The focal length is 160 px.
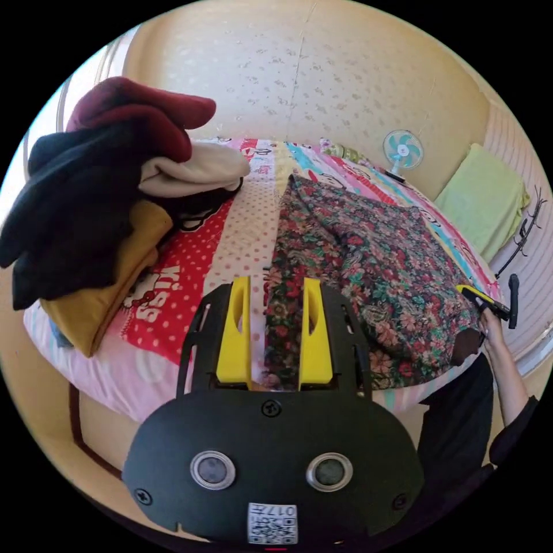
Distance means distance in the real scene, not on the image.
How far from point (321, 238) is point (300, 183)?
0.935 feet

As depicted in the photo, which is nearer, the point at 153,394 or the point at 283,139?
the point at 153,394

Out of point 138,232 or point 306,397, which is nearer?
point 306,397

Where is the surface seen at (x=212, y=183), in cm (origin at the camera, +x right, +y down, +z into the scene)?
(-13.5, -19.9, 27.3)

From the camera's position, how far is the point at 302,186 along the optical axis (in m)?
0.45

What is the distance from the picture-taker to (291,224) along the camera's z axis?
12.46 inches

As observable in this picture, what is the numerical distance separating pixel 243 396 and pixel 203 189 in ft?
1.13

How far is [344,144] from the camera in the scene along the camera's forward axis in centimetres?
110.0

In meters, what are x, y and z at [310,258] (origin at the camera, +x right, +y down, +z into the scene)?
(0.051, -0.040, 0.265)

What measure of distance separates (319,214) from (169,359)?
39.0 centimetres

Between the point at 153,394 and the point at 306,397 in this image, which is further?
the point at 153,394

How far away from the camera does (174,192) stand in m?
0.23

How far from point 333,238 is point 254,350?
10.04 inches

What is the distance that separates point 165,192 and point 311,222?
29.7 cm

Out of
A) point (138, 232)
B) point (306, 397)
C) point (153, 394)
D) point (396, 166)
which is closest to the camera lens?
point (306, 397)

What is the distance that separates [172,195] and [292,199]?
280 mm

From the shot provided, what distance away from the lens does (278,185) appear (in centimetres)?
44.8

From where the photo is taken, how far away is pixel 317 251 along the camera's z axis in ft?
0.92

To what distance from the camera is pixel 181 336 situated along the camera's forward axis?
172 mm

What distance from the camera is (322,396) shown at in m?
0.05

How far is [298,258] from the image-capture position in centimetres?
25.9

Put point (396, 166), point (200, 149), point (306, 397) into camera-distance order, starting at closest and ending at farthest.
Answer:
point (306, 397)
point (200, 149)
point (396, 166)

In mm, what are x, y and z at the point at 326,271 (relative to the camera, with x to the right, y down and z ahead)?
(74, -18, 253)
